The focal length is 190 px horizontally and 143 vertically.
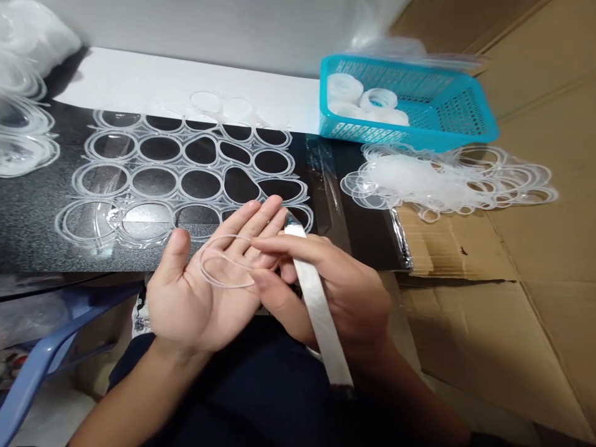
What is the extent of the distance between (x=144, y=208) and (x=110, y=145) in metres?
0.139

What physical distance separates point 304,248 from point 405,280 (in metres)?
0.471

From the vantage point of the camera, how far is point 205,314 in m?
0.139

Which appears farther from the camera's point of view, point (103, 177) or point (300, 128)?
point (300, 128)

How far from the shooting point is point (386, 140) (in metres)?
0.364

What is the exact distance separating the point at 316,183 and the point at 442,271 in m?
0.246

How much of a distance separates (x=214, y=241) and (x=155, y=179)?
16.9cm

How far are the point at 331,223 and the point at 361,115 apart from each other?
0.800 ft

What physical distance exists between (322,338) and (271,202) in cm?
13.3

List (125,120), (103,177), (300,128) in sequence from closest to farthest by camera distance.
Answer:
1. (103,177)
2. (125,120)
3. (300,128)

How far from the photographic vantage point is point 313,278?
0.425 ft

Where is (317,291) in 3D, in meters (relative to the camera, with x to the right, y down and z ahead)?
(0.011, 0.056, 0.129)

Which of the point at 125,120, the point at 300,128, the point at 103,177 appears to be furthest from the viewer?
the point at 300,128

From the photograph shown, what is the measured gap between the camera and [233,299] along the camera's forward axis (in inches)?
6.26

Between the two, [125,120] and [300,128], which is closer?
[125,120]

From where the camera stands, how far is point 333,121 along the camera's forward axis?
30.9 centimetres

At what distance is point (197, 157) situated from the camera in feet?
0.853

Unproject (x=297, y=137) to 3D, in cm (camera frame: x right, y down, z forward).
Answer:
(-0.3, -19.7, 33.8)

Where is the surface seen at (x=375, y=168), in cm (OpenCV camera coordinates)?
(11.8, -11.9, 34.7)

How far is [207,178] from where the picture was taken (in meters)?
0.253

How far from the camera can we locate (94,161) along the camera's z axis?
0.200m

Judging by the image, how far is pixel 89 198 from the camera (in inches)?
7.36
